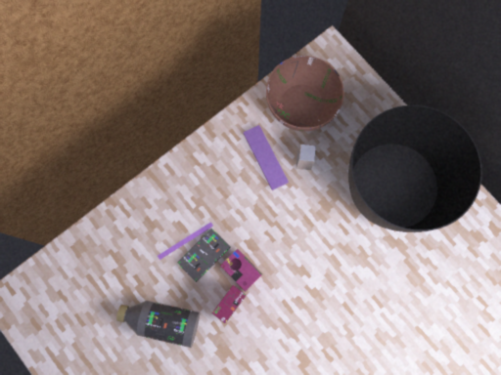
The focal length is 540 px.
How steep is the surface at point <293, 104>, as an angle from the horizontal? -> 0°
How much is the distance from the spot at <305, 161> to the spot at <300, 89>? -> 7 inches
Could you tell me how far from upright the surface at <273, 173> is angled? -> 90°
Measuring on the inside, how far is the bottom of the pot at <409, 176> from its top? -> 6 inches
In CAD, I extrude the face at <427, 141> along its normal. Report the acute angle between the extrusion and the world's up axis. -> 79°
